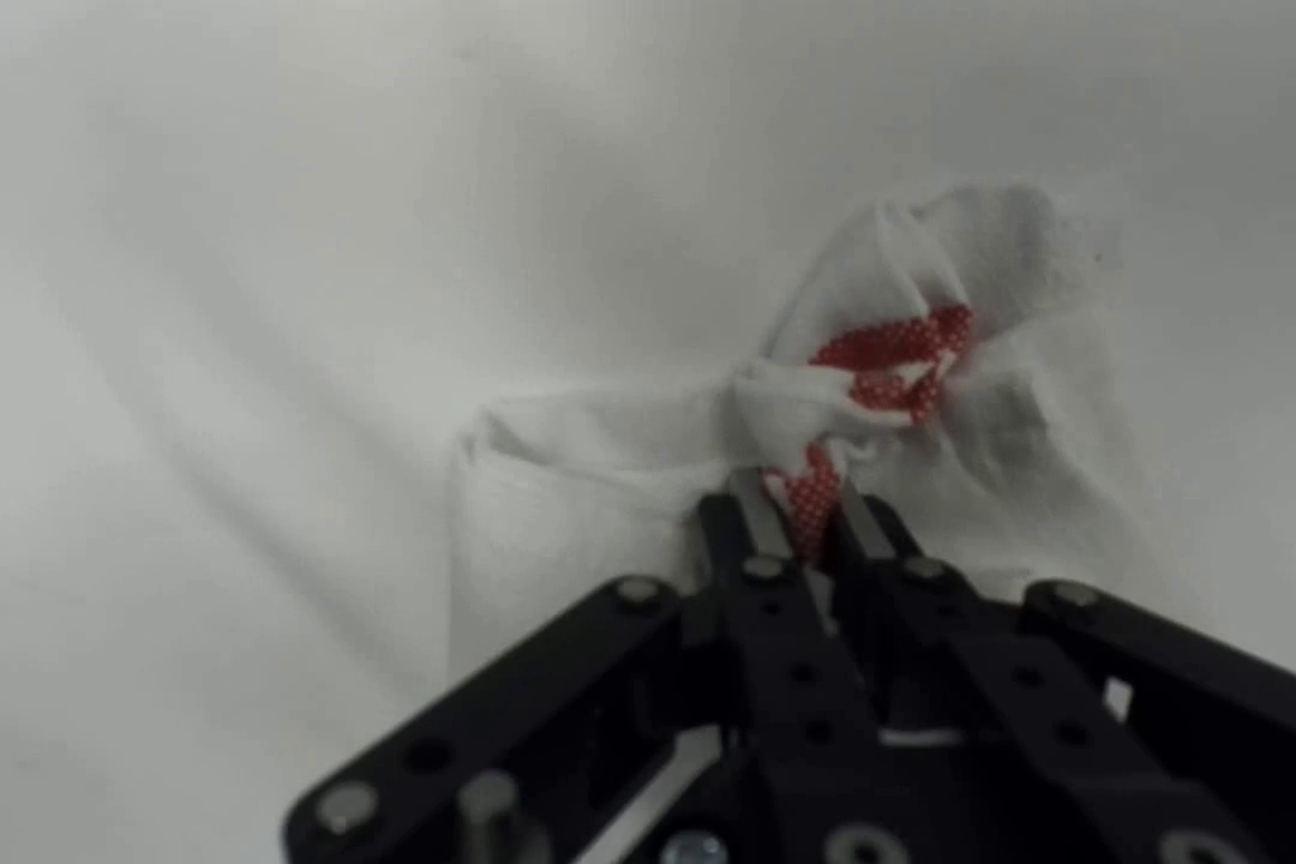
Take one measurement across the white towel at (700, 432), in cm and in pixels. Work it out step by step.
True size: about 13.2 cm
Opposite edges: (456, 465), (1110, 377)
Size in pixels = sqrt((1110 - 456)^2 + (465 - 377)^2) = 660 px
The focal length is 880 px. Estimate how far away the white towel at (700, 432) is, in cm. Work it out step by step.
Distance = focal length * true size / size in pixels = 880 * 13.2 / 660 = 17.6 cm
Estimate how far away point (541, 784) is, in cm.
9.8
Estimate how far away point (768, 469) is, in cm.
17.2
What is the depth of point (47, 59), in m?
0.174
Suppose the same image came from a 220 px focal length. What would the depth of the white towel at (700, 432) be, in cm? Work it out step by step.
Distance = focal length * true size / size in pixels = 220 * 13.2 / 660 = 4.4 cm
